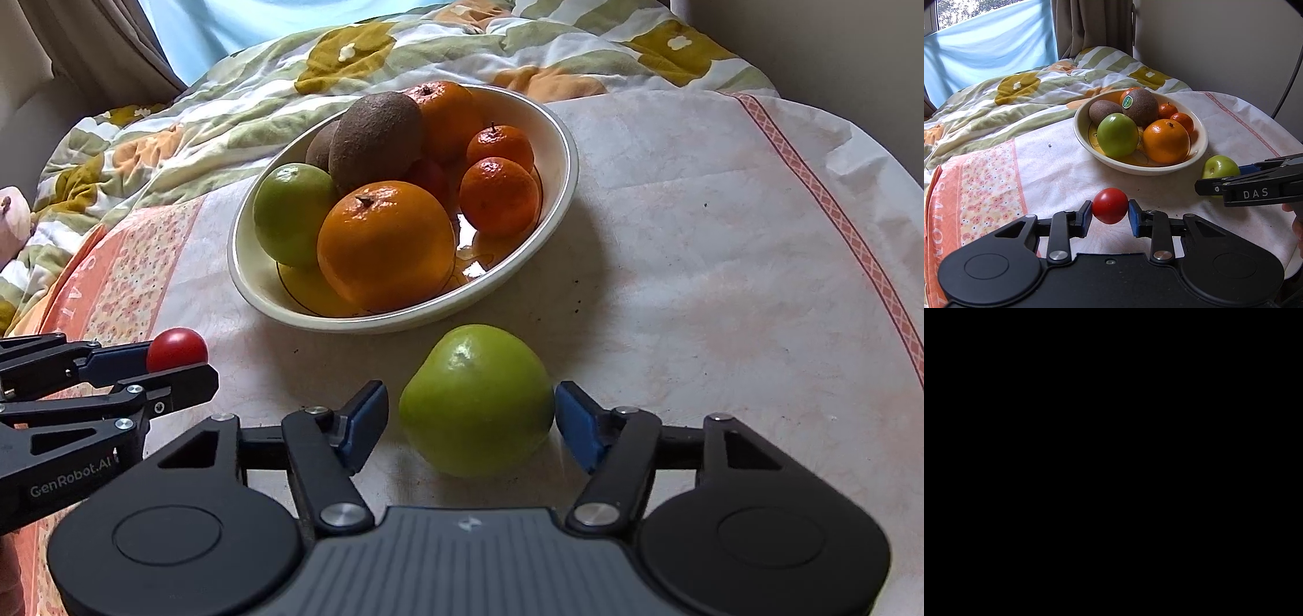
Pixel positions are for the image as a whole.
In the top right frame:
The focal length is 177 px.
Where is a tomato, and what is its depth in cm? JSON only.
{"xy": [1110, 205], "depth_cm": 13.6}
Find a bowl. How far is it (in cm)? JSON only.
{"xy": [1201, 152], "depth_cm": 20.5}
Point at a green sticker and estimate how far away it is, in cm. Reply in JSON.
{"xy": [1128, 101], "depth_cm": 23.0}
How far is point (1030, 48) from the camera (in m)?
1.060
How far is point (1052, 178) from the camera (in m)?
0.221
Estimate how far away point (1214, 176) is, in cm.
18.0
